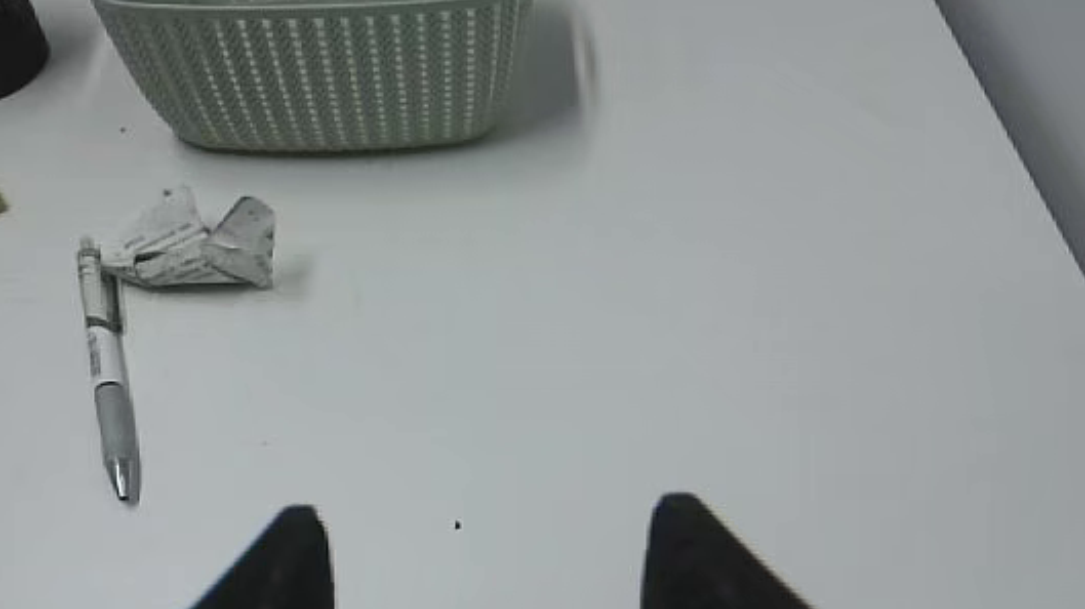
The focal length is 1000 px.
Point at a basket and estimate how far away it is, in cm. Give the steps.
Pixel: (275, 31)
Edges: (107, 30), (524, 30)
Apparent size = 524 − 107 = 417 px
True size ≈ 18.5 cm
Distance = focal length × true size ÷ apparent size = 1000 × 18.5 ÷ 417 = 44.4 cm
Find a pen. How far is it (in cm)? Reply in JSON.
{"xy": [101, 310], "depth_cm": 44.0}
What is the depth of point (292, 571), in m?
0.099
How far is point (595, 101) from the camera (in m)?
0.527
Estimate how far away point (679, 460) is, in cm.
38.8
